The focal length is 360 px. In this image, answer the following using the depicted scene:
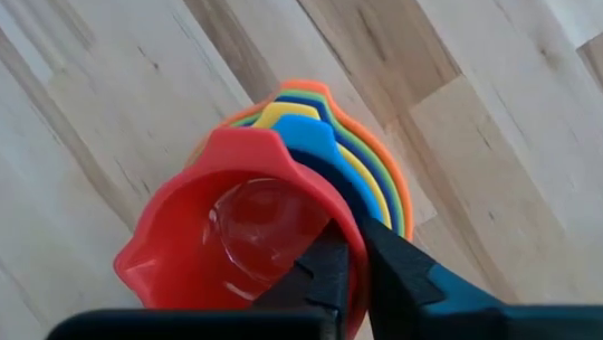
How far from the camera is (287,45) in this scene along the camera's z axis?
0.171 m

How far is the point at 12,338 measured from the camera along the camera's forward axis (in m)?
0.226

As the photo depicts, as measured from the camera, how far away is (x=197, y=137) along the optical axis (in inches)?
7.32

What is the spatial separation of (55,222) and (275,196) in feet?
0.519

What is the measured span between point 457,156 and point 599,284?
9.2cm

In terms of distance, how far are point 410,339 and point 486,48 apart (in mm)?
141

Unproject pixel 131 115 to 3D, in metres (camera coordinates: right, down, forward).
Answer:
(-0.087, -0.028, 0.190)

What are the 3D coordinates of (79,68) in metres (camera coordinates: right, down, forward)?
(-0.114, -0.052, 0.191)

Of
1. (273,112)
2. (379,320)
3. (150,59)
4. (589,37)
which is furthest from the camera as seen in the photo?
(150,59)

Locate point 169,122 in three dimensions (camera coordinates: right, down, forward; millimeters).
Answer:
(-67, -24, 187)

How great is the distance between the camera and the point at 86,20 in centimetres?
18.7

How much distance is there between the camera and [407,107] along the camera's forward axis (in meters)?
0.166

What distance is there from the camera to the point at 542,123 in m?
0.157

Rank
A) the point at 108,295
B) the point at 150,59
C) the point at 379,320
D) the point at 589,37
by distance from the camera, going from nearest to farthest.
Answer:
the point at 379,320 → the point at 589,37 → the point at 150,59 → the point at 108,295

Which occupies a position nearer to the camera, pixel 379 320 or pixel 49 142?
pixel 379 320

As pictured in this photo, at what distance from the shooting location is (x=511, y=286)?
170 millimetres

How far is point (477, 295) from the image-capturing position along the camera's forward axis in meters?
0.060

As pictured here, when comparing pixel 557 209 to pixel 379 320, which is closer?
pixel 379 320

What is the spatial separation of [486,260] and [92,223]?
8.18 inches

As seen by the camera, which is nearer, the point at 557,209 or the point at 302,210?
the point at 302,210

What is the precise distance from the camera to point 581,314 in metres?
0.033

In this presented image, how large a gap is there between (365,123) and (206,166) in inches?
3.91

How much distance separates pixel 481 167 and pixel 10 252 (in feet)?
0.856
